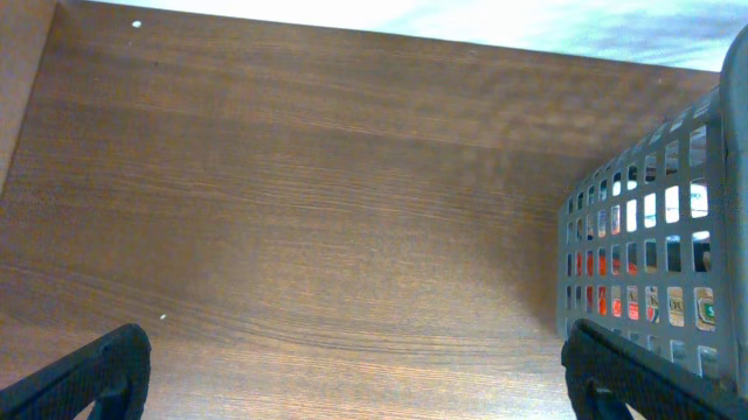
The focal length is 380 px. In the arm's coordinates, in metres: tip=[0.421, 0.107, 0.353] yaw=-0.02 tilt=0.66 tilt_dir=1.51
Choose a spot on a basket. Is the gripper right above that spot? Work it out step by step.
Basket: at (643, 280)
Going straight down, the gripper lands at: (363, 301)
Error right in the image ~ 0.219 m
Error up in the image ~ 0.023 m
Image right, in the arm's axes = (cos(yaw), sin(yaw)) = (cos(-0.02), sin(-0.02)) = (1.000, -0.020)
Image up, in the arm's axes = (-sin(yaw), cos(yaw)) = (0.020, 1.000)
Move = error right * image right + error up * image up = 0.219 * (1.000, -0.020) + 0.023 * (0.020, 1.000) = (0.219, 0.019) m
Target = tip + move = (0.421, 0.107) + (0.219, 0.019) = (0.640, 0.126) m
Length of the move = sqrt(0.219**2 + 0.019**2) = 0.220 m
Lined up (within 0.02 m)? 0.220 >= 0.02, so no
